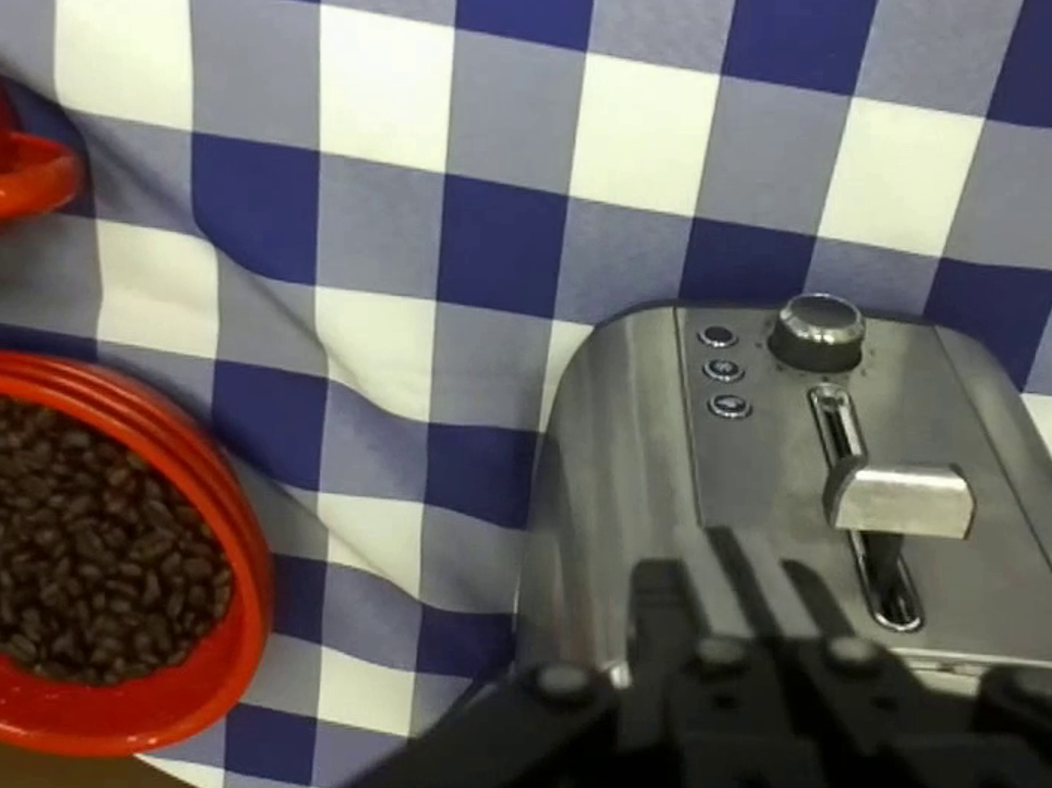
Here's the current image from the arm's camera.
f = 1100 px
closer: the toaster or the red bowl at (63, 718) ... the toaster
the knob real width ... 0.026 meters
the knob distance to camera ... 0.317 meters
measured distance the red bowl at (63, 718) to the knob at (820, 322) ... 0.310 meters
